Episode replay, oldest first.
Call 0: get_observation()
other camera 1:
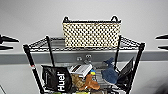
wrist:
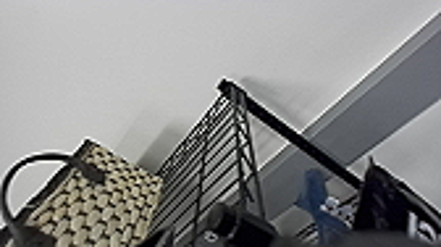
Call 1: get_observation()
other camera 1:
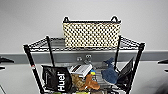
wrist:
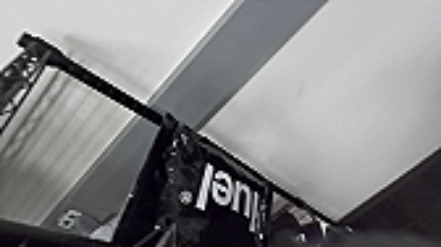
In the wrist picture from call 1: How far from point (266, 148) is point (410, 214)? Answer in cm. 66.6 centimeters
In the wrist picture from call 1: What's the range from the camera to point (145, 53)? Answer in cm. 43.1 centimeters
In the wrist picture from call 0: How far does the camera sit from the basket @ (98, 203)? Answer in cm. 36.0 centimeters
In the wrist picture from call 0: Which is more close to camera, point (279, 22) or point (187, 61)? point (279, 22)
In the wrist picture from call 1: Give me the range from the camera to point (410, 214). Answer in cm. 83.0 centimeters
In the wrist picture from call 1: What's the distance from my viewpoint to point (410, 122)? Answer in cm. 75.0 centimeters
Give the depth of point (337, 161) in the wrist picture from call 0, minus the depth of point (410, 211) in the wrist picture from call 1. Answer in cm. -35.0 centimeters
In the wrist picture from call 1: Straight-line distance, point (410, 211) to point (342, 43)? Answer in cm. 73.4 centimeters
